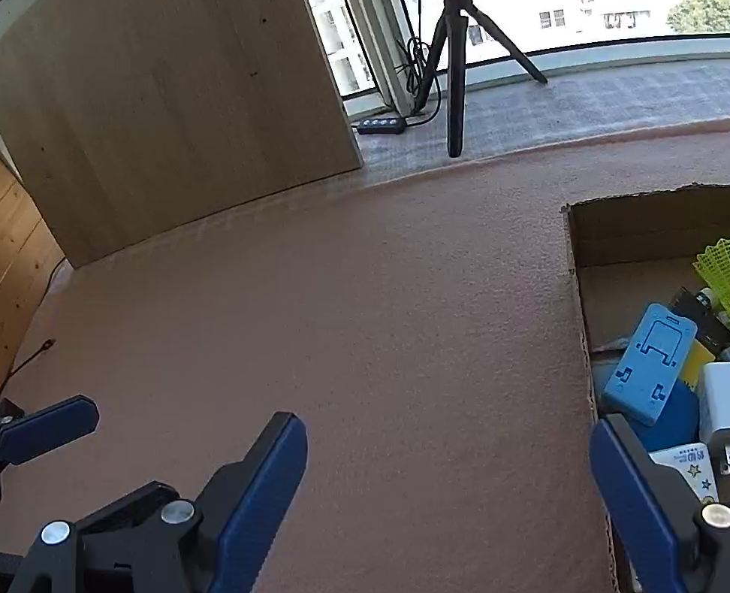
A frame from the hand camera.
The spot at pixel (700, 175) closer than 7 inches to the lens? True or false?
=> False
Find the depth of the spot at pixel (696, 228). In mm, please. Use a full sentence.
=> Relative to the camera, the spot at pixel (696, 228) sits at a depth of 279 millimeters.
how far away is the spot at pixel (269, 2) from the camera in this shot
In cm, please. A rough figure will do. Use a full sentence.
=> The z-distance from the camera to the spot at pixel (269, 2) is 43 centimeters.
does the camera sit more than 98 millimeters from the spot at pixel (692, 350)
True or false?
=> True
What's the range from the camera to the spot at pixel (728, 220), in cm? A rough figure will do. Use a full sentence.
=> The camera is separated from the spot at pixel (728, 220) by 27 centimeters.
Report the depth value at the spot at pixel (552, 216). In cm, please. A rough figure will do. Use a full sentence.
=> Along the camera's viewing axis, the spot at pixel (552, 216) is 38 centimeters out.
